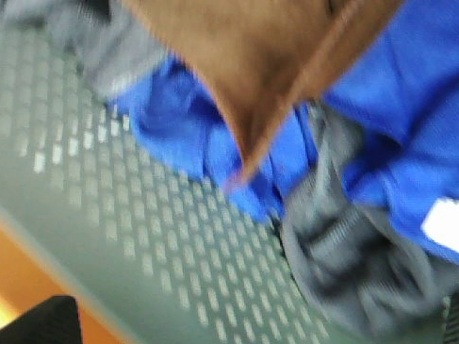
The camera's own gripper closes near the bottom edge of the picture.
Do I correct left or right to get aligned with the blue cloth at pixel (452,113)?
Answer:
Right
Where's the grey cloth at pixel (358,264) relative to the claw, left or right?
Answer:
Right
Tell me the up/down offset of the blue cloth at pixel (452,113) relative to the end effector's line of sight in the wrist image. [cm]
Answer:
3.9 cm up
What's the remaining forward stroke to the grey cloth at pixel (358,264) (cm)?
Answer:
11.4 cm
